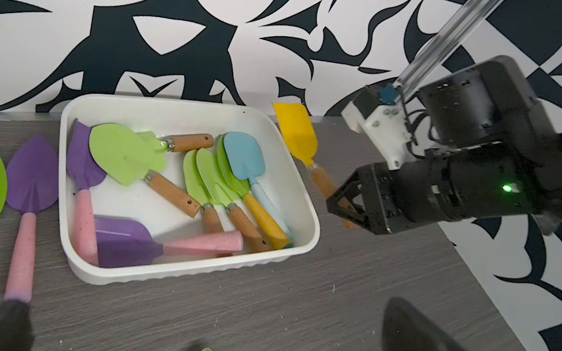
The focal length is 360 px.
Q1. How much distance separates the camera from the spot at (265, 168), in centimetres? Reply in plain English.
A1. I'd estimate 62.9 centimetres.

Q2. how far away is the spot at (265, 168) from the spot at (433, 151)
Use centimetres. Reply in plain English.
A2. Roughly 30.0 centimetres in a straight line.

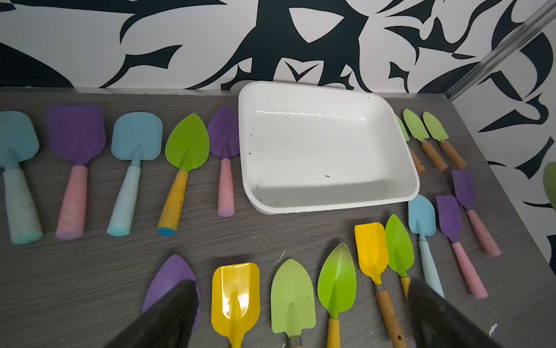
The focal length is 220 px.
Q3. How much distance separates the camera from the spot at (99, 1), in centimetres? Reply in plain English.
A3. I'd estimate 33.7 centimetres.

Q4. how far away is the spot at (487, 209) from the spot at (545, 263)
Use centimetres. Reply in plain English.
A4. Roughly 18.2 centimetres in a straight line.

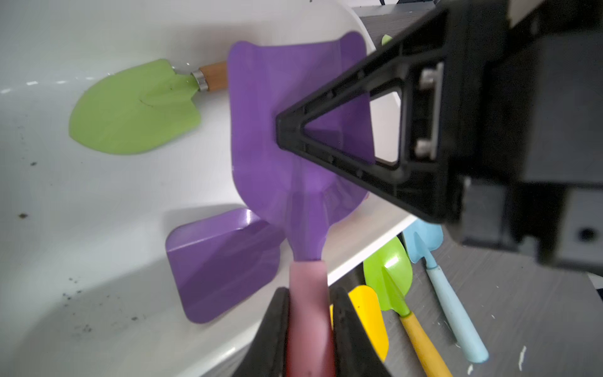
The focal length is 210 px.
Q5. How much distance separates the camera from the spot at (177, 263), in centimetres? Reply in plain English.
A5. I'd estimate 17.5 centimetres.

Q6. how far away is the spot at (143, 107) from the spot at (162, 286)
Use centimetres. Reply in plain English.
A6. Roughly 14.2 centimetres in a straight line.

